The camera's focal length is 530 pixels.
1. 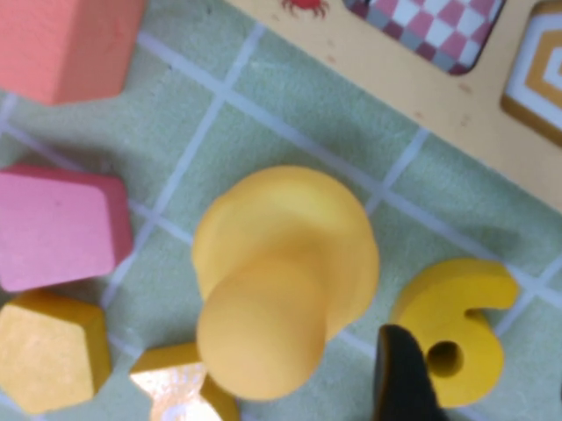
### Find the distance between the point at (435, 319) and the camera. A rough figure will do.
5 inches

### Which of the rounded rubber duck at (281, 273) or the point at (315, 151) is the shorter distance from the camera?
the rounded rubber duck at (281, 273)

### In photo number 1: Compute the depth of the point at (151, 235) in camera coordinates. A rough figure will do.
6 inches

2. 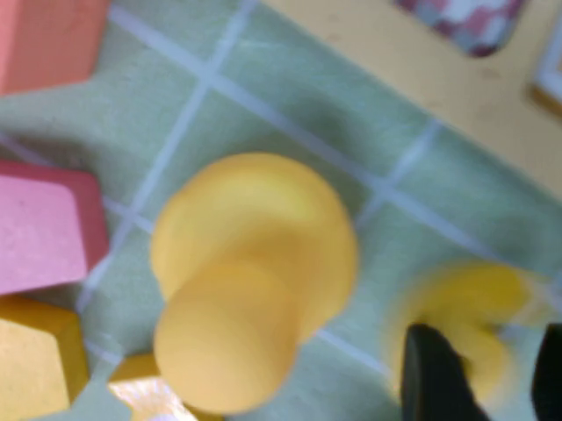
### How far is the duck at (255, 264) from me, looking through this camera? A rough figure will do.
4 inches

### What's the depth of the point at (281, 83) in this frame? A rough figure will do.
5 inches

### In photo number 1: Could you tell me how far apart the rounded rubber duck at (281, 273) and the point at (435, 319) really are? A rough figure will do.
2 inches

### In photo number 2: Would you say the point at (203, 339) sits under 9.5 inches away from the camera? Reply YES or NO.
YES

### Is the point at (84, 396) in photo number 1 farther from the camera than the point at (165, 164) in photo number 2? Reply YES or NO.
YES

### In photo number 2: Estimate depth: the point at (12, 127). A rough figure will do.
5 inches

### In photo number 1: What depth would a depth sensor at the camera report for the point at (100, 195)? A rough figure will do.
5 inches

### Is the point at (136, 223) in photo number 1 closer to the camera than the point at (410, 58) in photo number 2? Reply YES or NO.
NO

